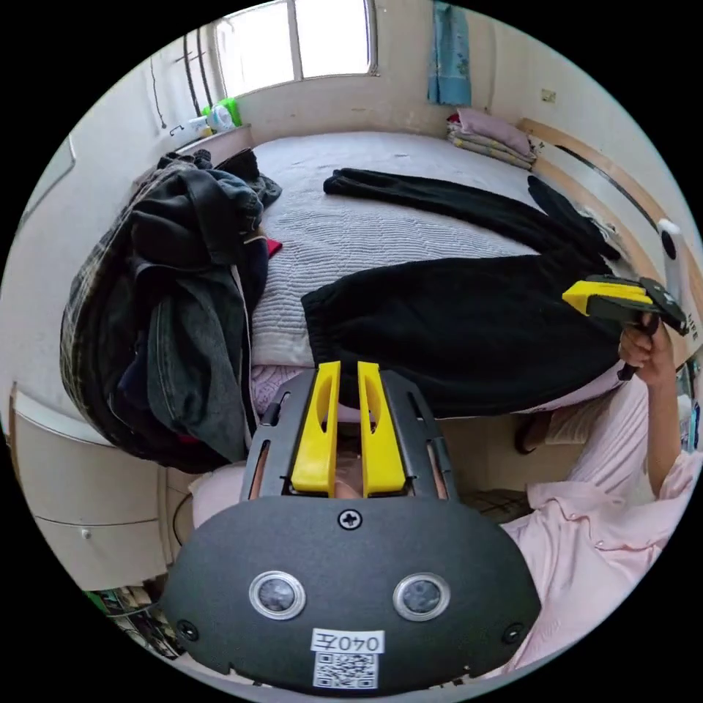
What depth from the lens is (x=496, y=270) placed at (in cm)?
26.6

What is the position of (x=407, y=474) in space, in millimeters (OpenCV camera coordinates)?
(19, 40, 64)

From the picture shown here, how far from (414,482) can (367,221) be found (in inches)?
16.21

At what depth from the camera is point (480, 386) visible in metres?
0.208

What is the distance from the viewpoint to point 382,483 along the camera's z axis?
6.1cm

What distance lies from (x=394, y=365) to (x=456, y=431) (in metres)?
0.582

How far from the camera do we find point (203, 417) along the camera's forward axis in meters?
0.190

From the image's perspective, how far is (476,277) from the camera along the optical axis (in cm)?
25.8

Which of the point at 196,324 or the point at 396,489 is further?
the point at 196,324

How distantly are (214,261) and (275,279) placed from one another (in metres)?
0.109

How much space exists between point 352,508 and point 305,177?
30.88 inches

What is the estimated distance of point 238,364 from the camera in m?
0.216

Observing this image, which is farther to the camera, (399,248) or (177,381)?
(399,248)

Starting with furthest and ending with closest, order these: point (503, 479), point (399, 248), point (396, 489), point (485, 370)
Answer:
1. point (503, 479)
2. point (399, 248)
3. point (485, 370)
4. point (396, 489)

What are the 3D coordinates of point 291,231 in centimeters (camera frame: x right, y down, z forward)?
(-12.1, -24.6, 34.3)

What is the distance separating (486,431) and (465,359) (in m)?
0.606

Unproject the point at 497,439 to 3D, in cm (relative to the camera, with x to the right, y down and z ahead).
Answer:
(53.0, 29.6, 61.2)

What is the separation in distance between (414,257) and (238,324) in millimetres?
263

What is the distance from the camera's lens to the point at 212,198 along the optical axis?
154mm

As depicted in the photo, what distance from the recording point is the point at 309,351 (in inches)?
9.29

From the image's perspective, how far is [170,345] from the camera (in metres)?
0.152

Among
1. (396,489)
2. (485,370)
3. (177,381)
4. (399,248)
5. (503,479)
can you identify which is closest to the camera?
(396,489)
